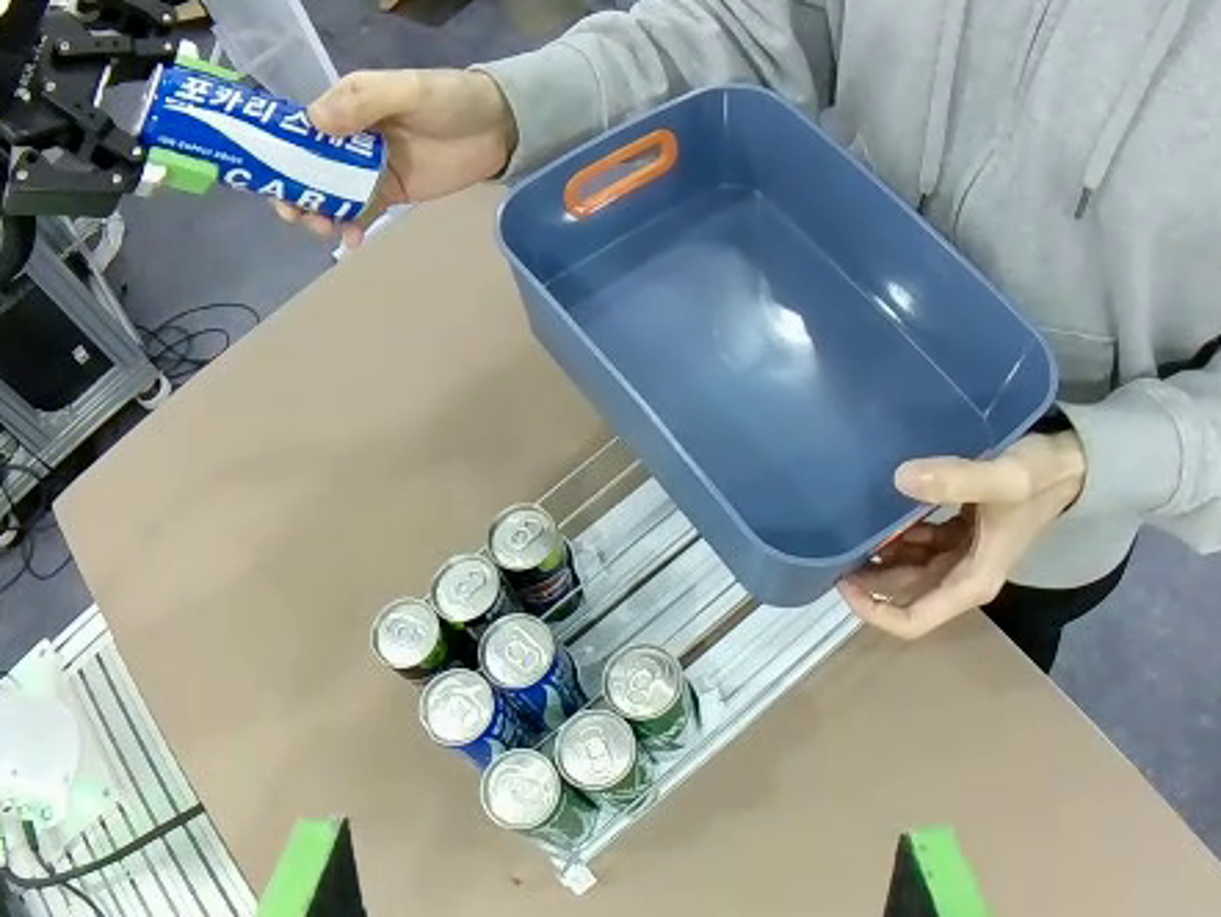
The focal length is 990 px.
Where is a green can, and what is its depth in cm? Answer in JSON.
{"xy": [647, 686], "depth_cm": 62.6}
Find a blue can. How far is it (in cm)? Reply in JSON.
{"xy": [211, 131], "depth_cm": 43.0}
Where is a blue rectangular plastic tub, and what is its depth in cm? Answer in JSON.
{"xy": [777, 332], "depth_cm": 59.5}
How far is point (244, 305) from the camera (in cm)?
218.6
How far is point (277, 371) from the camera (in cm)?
96.1
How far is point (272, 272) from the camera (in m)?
2.214
